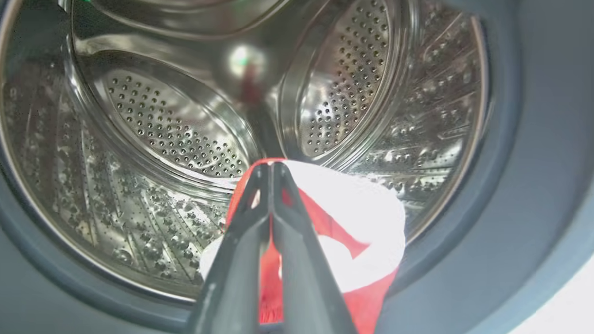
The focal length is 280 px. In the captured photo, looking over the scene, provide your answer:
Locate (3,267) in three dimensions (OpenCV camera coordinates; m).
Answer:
(-0.158, 0.055, 0.138)

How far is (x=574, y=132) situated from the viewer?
0.134 m

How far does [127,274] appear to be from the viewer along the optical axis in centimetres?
24.0

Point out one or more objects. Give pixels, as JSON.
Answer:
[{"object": "perforated steel drum", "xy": [169, 127]}]

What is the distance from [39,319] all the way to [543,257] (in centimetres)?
28.4

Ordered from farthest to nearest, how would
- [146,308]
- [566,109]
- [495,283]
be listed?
[146,308] > [495,283] > [566,109]

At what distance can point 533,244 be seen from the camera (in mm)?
167

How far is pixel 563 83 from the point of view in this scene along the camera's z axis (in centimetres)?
13.2

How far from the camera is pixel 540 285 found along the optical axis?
0.163m

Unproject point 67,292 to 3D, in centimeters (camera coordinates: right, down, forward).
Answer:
(-15.3, 8.4, 17.9)

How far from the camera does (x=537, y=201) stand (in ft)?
0.540

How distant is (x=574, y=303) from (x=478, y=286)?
0.054m

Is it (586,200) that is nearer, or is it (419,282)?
(586,200)

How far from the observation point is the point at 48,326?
154 mm

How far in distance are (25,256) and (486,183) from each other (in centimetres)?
30.2

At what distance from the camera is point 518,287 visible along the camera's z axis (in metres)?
0.173

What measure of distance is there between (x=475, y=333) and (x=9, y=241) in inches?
11.39

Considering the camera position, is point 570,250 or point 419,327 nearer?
point 570,250
